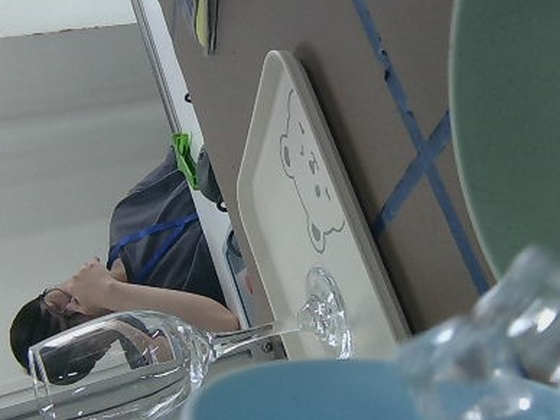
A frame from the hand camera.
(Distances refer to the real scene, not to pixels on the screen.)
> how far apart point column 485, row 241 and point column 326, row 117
245 millimetres
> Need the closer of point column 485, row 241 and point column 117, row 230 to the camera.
point column 485, row 241
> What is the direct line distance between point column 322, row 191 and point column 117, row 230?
1222 millimetres
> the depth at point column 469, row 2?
175 millimetres
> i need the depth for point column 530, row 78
180 millimetres
